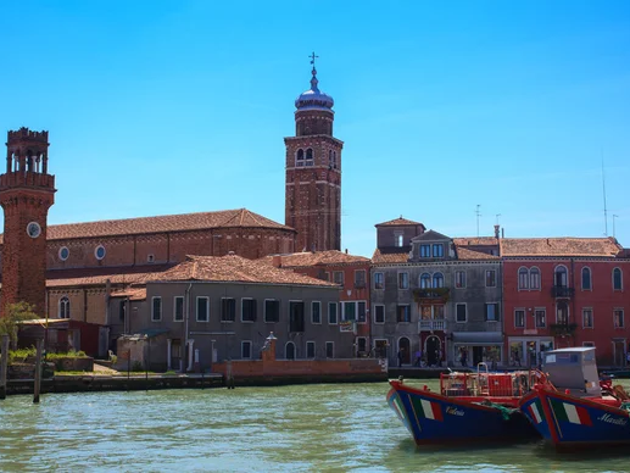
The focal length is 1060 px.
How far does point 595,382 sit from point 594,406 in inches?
95.6

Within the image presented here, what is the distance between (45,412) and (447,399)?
45.8 ft

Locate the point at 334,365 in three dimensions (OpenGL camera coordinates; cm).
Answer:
(92, -604, -4963)

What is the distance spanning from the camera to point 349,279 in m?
60.0

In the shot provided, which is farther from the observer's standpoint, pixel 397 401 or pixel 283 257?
pixel 283 257

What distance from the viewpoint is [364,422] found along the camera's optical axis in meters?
29.7

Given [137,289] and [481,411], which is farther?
[137,289]

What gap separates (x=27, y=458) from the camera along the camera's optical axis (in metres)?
22.2

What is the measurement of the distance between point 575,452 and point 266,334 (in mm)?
29876

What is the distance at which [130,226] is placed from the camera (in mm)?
68100

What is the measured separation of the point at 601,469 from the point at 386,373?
30.6m

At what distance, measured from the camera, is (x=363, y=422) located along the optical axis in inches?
1169

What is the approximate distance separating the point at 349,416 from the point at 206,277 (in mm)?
19959

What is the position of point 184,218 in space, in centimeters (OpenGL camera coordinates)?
(-838, 114, -6781)

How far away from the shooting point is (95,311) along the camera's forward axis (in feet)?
196

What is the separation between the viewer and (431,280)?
2290 inches

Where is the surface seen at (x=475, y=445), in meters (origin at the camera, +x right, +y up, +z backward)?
(3.66, -4.76, -24.08)

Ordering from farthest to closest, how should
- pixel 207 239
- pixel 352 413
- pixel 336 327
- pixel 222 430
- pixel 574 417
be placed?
pixel 207 239 → pixel 336 327 → pixel 352 413 → pixel 222 430 → pixel 574 417

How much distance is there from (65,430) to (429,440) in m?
9.57

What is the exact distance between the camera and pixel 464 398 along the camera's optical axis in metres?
25.1

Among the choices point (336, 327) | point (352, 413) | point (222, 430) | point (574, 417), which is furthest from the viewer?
point (336, 327)

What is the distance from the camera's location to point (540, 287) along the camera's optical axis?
184 ft

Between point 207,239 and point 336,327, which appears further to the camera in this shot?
point 207,239
